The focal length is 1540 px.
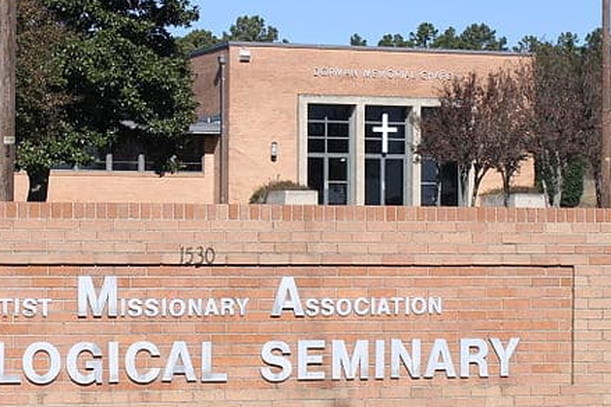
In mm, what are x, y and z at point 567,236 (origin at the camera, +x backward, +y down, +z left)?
(-11609, 248, -1942)

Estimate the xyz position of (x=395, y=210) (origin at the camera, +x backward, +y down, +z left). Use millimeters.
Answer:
(-11123, 50, -647)

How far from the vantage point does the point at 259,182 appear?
54.1 m

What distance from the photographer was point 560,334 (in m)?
11.6

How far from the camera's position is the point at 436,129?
2087 inches

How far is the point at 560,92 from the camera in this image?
54.8 metres

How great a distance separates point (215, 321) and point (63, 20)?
115 feet

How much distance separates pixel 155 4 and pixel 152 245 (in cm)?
3629

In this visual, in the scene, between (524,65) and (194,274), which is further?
(524,65)

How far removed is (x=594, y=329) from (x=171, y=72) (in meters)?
35.5

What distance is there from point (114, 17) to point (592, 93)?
18.7 meters

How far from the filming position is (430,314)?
447 inches

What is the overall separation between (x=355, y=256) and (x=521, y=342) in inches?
56.7

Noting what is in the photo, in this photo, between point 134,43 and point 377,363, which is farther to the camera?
point 134,43

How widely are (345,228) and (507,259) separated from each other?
1282mm

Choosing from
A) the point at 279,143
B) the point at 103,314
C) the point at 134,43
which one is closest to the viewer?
the point at 103,314

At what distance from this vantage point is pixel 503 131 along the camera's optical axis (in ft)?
168

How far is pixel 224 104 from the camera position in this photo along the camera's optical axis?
176 ft

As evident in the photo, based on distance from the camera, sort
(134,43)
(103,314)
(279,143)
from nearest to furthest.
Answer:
(103,314) < (134,43) < (279,143)

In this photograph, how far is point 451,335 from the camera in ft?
37.4

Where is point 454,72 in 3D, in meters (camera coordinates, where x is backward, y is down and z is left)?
(-57.02, -4.82, -5.46)

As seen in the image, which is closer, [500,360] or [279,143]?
[500,360]

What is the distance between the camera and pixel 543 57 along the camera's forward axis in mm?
60670
